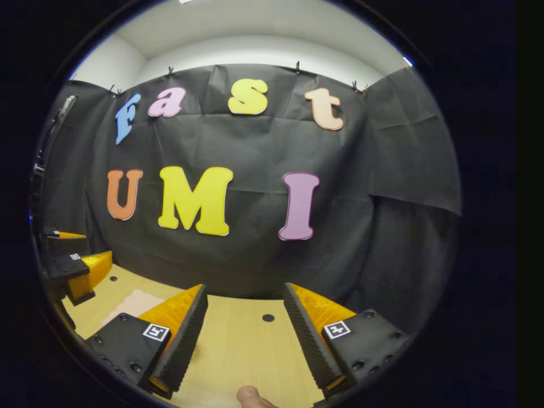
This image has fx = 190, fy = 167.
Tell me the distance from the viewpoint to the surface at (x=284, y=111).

around 0.759 m

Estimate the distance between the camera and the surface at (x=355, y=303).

around 0.845 m

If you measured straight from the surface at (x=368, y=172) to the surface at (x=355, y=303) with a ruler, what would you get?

around 0.803 m

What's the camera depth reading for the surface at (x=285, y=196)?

around 0.765 m

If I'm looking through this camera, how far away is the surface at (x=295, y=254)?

around 0.788 m

